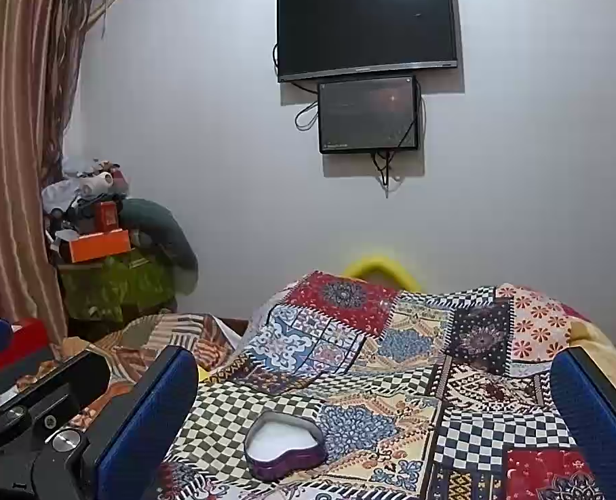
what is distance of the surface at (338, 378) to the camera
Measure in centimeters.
Looks like 73.8 centimetres.

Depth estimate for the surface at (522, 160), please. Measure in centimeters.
It's roughly 142.5 centimetres from the lens.

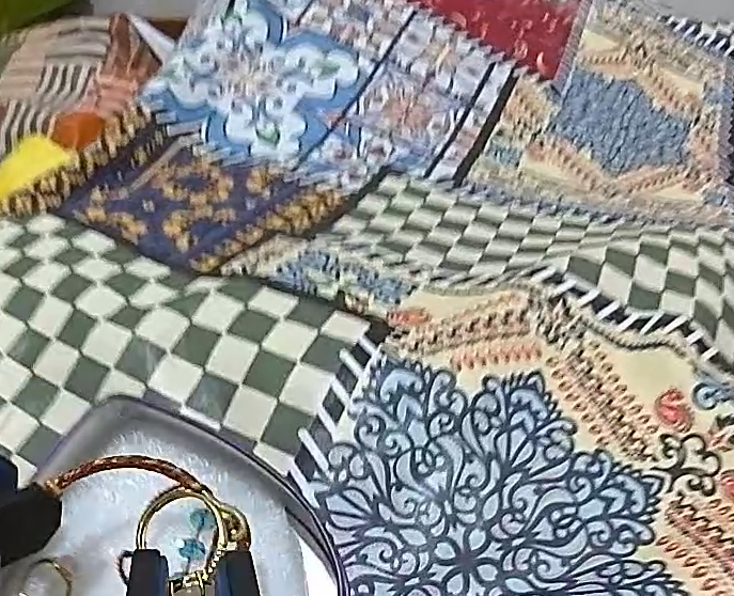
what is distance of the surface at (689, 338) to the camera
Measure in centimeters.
Looks like 24.4 centimetres.

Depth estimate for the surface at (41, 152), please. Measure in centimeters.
It's roughly 48.5 centimetres from the lens.

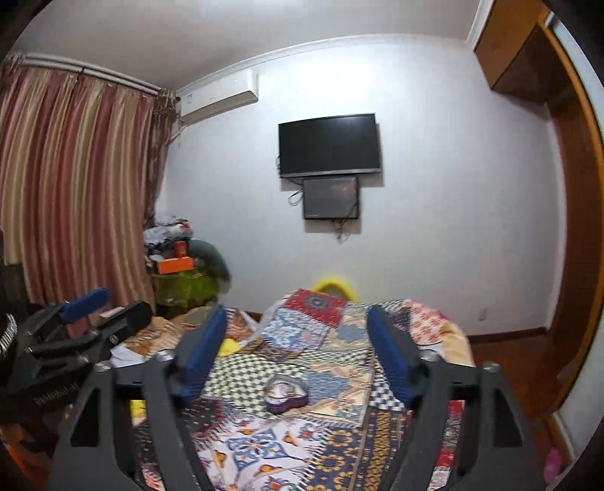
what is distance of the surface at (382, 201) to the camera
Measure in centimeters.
Looks like 149.8 centimetres.

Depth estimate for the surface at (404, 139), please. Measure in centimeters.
It's roughly 137.1 centimetres from the lens.

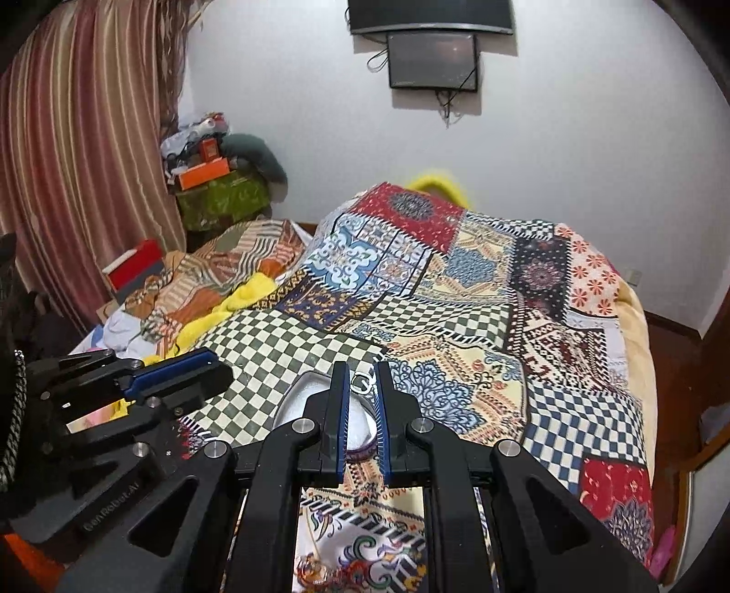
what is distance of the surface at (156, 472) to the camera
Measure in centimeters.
Looks like 7.0 centimetres.

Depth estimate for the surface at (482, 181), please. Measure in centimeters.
It's roughly 114.6 centimetres from the lens.

